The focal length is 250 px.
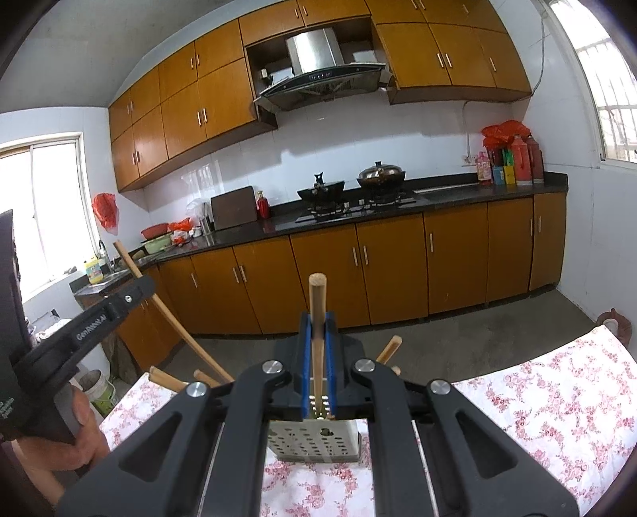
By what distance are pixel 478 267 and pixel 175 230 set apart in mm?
2439

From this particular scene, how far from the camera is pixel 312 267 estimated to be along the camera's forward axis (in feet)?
4.720

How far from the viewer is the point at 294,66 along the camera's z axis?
1.262 metres

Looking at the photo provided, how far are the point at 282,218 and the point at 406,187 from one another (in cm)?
95.9

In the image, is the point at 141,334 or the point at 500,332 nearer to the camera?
the point at 500,332

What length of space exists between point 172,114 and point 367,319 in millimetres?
2101

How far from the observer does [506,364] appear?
2.979ft

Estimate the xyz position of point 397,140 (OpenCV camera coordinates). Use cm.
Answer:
(60.3, -89.2, 161.5)

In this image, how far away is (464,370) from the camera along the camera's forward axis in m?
1.002

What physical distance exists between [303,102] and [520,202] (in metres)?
1.635

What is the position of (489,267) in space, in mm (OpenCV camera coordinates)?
(1073, 46, 1251)

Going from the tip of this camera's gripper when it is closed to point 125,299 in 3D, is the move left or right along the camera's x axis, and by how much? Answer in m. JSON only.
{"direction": "left", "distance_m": 0.141}

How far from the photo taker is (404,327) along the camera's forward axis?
4.917ft

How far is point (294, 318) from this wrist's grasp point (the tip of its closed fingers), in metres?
1.511

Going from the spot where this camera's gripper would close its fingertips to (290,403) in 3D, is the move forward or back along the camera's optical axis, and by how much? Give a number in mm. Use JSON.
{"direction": "back", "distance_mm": 63}

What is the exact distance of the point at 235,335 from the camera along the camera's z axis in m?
1.829

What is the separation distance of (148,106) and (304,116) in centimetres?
138.2

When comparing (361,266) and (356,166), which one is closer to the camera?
(361,266)

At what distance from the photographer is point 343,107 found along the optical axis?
159.4cm

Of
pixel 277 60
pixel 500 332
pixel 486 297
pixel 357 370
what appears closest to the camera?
pixel 357 370

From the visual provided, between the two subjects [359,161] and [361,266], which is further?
[359,161]

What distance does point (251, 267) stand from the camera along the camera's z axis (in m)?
1.502

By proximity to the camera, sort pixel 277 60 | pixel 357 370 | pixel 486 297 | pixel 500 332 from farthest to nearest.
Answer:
pixel 277 60
pixel 486 297
pixel 500 332
pixel 357 370

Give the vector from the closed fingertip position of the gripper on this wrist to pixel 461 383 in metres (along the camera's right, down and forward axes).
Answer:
(0.259, 0.187, 0.215)

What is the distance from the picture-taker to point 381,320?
4.929ft

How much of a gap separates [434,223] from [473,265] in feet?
1.249

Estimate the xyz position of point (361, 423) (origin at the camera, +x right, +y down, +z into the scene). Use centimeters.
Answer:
(7.2, 26.8, 33.1)
